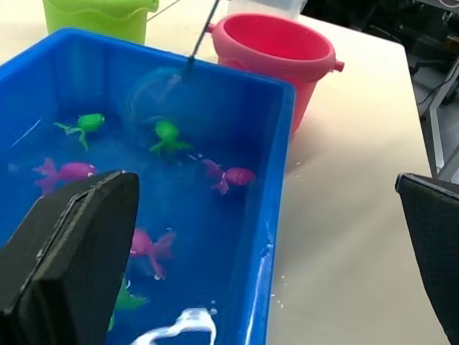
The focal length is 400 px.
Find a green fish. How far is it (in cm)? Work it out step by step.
Position in the image: (165, 128)
Opposite edges: (168, 122), (171, 151)
Apparent size = √((171 - 168)² + (151 - 122)²) = 29 px
True size ≈ 2.4 cm
Distance = focal length × true size / apparent size = 400 × 2.4 / 29 = 33.1 cm
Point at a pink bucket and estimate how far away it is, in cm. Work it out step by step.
Position in the image: (253, 33)
Opposite edges: (234, 14), (314, 90)
Apparent size = √((314 - 234)² + (90 - 14)²) = 110 px
True size ≈ 10.7 cm
Distance = focal length × true size / apparent size = 400 × 10.7 / 110 = 38.9 cm
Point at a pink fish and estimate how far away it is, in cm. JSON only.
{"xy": [237, 176], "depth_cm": 30.6}
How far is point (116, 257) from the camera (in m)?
0.082
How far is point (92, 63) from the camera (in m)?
0.321
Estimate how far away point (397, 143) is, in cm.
46.1
